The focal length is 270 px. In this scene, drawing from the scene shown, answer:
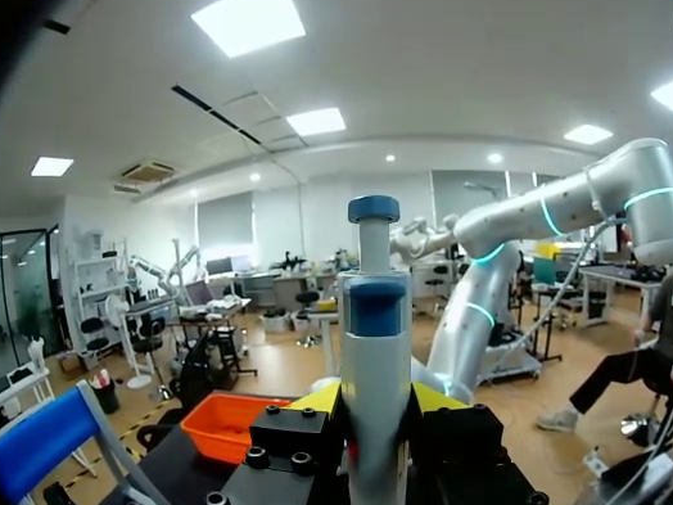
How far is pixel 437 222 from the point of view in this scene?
4944mm

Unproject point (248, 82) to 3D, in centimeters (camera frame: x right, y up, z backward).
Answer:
(-80.4, 147.4, -194.9)

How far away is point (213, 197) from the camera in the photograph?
5363 mm

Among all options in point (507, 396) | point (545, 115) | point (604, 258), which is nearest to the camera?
point (507, 396)

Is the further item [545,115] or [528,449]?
[545,115]

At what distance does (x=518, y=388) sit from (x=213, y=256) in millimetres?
5734

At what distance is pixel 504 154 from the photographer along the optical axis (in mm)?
3658

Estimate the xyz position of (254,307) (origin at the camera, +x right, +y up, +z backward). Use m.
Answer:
(-1.718, -1.109, -5.437)

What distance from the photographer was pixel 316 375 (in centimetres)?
230.7

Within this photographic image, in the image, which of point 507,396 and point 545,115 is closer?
point 507,396

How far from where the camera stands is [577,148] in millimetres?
2930

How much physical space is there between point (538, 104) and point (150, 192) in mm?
5966

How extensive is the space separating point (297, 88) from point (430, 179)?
11.566ft

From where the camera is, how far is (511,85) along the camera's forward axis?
1855 mm

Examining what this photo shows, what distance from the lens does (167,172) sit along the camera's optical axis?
3.533 meters

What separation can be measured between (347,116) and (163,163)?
2.651 m

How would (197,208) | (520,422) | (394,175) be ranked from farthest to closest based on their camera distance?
1. (197,208)
2. (394,175)
3. (520,422)

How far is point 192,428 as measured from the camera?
1.457 ft

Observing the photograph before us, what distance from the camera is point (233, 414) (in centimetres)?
54.0

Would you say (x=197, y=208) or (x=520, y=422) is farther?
(x=197, y=208)

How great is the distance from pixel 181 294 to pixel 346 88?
8.681ft

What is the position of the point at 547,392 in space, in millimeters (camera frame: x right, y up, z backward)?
(1527, -1004, -1352)

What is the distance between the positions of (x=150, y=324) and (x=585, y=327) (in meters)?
4.697
